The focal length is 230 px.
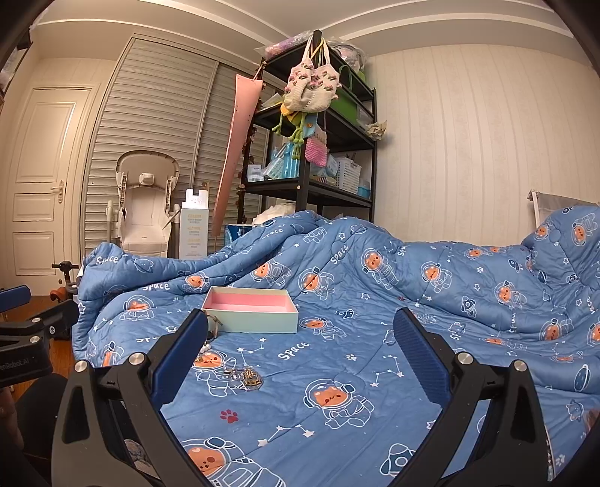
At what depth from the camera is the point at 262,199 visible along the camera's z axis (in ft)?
7.51

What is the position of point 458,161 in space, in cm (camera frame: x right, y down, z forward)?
(103.2, -52.1, 117.4)

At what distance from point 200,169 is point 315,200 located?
0.99 metres

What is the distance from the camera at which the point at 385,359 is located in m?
0.37

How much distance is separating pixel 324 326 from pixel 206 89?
2.05 meters

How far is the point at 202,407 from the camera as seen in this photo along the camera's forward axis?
0.676 feet

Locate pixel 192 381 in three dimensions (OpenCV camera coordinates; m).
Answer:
(-0.146, 0.192, 0.250)

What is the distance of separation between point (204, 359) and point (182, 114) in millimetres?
1859

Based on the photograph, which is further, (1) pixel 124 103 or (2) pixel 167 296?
(1) pixel 124 103

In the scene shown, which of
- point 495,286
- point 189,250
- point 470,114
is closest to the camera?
point 495,286

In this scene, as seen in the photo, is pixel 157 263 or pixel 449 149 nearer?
pixel 157 263

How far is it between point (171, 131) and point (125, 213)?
2.425ft

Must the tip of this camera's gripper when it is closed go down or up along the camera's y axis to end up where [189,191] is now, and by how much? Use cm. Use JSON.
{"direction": "up", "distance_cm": 23.9}

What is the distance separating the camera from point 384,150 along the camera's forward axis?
5.048 ft

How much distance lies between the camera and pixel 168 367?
2.63 inches

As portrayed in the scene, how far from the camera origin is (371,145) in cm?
151.7

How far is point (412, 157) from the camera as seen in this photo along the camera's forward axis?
1398 mm

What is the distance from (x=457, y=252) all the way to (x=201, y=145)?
1882 mm

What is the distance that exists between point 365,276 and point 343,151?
132.3cm

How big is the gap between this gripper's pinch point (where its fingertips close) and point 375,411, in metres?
0.24

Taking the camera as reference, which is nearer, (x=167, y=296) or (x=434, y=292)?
(x=167, y=296)

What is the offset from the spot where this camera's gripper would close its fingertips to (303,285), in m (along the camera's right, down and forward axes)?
(0.009, 0.088, 0.518)

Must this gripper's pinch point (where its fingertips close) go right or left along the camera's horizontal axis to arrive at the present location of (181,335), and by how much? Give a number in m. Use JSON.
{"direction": "left", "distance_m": 0.051}

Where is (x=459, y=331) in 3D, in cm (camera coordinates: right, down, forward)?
(41.2, 23.1, 45.6)

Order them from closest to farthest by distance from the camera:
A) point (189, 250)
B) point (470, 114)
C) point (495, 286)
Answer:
point (495, 286) < point (189, 250) < point (470, 114)

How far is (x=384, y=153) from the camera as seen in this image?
154.3 cm

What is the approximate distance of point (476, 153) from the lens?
107.8cm
